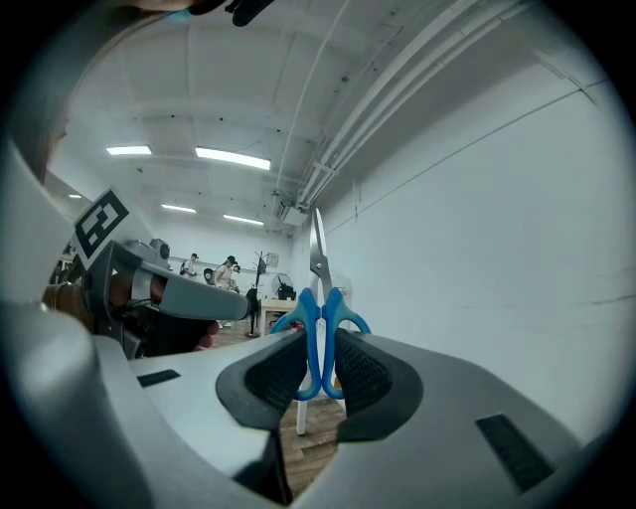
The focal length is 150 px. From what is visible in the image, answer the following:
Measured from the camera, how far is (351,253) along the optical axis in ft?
6.576

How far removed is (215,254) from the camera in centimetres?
483.6

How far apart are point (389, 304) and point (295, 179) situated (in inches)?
129.38

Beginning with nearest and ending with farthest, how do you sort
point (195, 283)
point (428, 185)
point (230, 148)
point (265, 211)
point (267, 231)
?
1. point (195, 283)
2. point (428, 185)
3. point (230, 148)
4. point (265, 211)
5. point (267, 231)

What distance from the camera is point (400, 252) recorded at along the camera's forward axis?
1.224 metres

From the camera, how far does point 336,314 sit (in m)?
0.107

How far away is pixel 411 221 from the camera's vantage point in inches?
45.19

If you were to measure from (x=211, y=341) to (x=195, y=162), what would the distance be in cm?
447.0

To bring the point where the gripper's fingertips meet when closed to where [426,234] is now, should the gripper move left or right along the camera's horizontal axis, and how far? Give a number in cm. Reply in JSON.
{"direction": "right", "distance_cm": 82.2}

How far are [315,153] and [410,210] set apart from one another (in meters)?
1.877

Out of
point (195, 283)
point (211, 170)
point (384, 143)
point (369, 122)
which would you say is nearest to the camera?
point (195, 283)

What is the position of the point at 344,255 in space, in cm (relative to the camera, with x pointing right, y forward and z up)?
(35.7, 216.7, -1.2)

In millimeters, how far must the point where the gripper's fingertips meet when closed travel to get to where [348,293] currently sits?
1836

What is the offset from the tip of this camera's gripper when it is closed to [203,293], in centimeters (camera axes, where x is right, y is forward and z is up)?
(-9.2, 0.1, 2.0)

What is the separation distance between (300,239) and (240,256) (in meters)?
2.340

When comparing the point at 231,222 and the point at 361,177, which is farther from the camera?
the point at 231,222

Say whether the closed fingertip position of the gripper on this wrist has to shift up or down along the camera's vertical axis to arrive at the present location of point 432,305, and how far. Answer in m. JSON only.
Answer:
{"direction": "down", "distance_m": 0.296}

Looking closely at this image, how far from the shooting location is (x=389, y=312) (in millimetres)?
1226

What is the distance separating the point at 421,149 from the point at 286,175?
298.3cm

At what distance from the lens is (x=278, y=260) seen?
5.596 m

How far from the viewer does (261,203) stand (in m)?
4.475

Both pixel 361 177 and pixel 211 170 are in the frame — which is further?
pixel 211 170

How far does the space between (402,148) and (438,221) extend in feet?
3.135

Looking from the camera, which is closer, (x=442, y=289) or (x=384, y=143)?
(x=442, y=289)

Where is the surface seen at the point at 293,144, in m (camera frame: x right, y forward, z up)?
(-0.494, 2.456, 2.096)

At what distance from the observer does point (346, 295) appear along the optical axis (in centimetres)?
184.4

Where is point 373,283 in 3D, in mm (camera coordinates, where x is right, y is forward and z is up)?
(555, 1502, -298)
